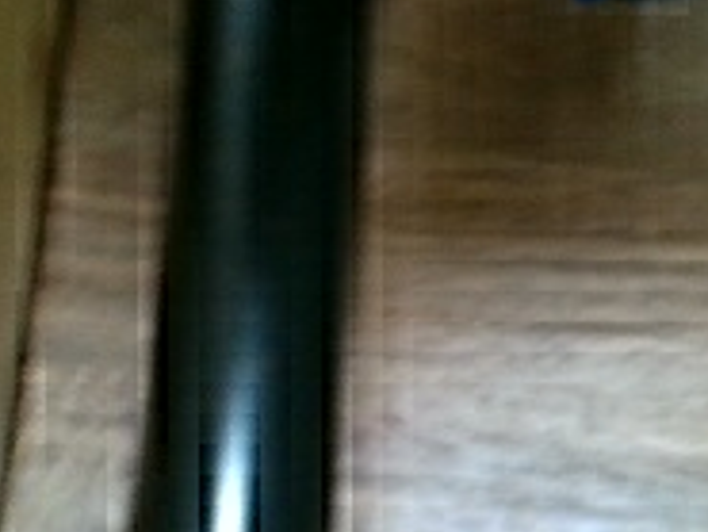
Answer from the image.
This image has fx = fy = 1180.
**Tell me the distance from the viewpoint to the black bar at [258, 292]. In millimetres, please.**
The depth is 122 millimetres.

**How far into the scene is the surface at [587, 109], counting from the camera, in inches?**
Roughly 7.6 inches from the viewpoint.

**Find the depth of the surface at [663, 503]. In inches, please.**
Around 7.2 inches.

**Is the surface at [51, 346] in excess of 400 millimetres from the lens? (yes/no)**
No.

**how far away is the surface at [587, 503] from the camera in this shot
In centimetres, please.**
Approximately 18.4 centimetres.

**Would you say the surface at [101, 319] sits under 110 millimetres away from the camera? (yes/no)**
No.

